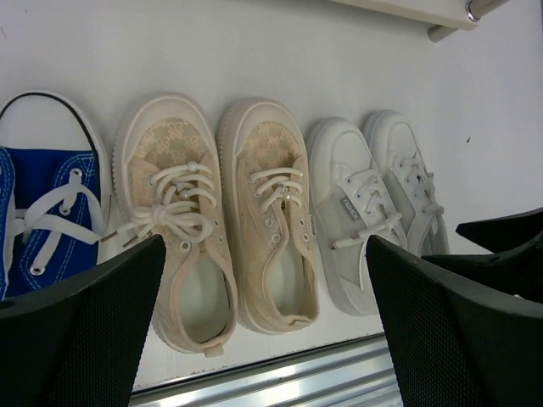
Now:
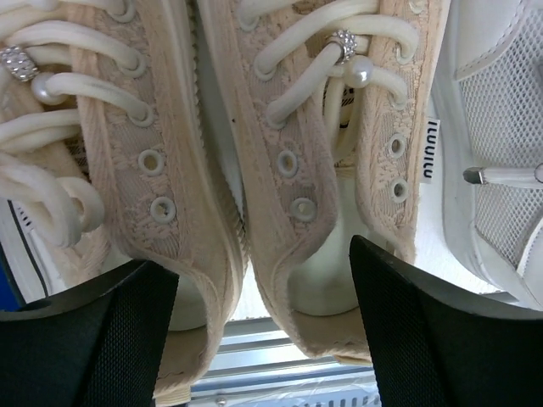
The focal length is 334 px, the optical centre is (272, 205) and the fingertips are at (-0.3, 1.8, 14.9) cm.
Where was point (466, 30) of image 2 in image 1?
[315, 191]
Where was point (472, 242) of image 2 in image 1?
[341, 285]
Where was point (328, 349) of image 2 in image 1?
[289, 315]
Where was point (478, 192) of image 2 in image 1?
[336, 255]
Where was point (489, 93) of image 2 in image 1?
[328, 212]
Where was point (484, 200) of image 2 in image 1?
[339, 258]
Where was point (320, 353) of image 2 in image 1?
[285, 316]
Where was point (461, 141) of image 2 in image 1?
[324, 234]
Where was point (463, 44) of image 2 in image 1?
[316, 196]
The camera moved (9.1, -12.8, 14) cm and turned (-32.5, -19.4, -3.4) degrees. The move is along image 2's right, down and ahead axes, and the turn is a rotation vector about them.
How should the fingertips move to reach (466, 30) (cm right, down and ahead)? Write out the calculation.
In image 1: (315, 191)
Lens distortion: small
With the camera's turn undone = (315, 191) rotated by (32.5, 19.4, 3.4) degrees = (478, -39)
Disparity in y = -39 − 30 = -69 px
Pixels from centre = -39 − 205 = -244 px
Depth = (focal length × move down − pixels from centre × move ahead) / disparity = (334 × (-12.8) − (-244) × 14) / (-69) = (-4275.2 − (-3416)) / (-69) = -859.2 / (-69) = 12.5 cm
Right of the camera ≈ 7.4 cm
Down from the camera ≈ -6.7 cm
Offset = (right, down, depth) − fingertips = (7.4, -6.7, 12.5) − (-0.3, 1.8, 14.9) = (7.7, -8.5, -2.4) cm
Would closing now pinch that exact spot? no
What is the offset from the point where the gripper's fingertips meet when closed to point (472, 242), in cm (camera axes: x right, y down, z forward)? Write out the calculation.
In image 1: (341, 285)
Lens distortion: small
With the camera's turn undone = (341, 285) rotated by (32.5, 19.4, 3.4) degrees = (480, 94)
Disparity in y = 94 − 242 = -148 px
Pixels from centre = 94 − 205 = -111 px
Depth = (focal length × move down − pixels from centre × move ahead) / disparity = (334 × (-12.8) − (-111) × 14) / (-148) = (-4275.2 − (-1554)) / (-148) = -2721.2 / (-148) = 18.4 cm
Right of the camera = (x − centre x) × depth / focal length = (472 − 272) × 18.4 / 334 = 11.0 cm
Down from the camera = (y − centre y) × depth / focal length = (242 − 205) × 18.4 / 334 = 2.0 cm
Offset = (right, down, depth) − fingertips = (11.0, 2.0, 18.4) − (-0.3, 1.8, 14.9) = (11.3, 0.2, 3.5) cm
Would closing now pinch that exact spot? no
